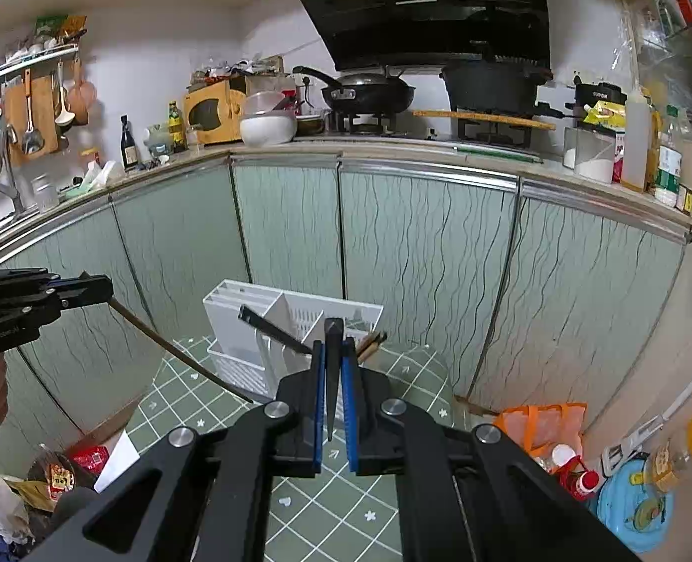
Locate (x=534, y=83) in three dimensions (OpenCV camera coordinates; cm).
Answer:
(53.0, -53.6, 59.3)

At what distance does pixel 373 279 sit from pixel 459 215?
0.320 metres

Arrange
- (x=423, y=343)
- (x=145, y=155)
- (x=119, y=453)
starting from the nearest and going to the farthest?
1. (x=119, y=453)
2. (x=423, y=343)
3. (x=145, y=155)

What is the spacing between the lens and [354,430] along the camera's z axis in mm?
76

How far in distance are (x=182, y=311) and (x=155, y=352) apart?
0.183 meters

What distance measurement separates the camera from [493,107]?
66.0 centimetres

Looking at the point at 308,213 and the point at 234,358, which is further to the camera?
the point at 308,213

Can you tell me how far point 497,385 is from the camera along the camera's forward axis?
76.3cm

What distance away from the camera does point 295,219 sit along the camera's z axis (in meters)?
0.926

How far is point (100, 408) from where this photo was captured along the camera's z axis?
720 mm

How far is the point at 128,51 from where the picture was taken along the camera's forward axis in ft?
2.730

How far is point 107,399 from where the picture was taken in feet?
2.436

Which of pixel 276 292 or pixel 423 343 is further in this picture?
pixel 423 343

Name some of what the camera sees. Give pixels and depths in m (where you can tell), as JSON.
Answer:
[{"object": "brown chopstick", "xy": [173, 352]}, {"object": "green checked tablecloth", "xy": [333, 501], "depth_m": 0.321}, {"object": "black utensil", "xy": [273, 331], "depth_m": 0.312}, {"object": "black chopstick", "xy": [331, 382]}, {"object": "white utensil holder", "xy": [238, 322]}]

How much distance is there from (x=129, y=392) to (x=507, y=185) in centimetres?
126.9

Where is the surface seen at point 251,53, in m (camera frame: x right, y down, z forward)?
(-0.525, -1.309, 1.333)

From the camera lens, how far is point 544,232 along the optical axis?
1.755 ft

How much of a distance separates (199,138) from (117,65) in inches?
23.46
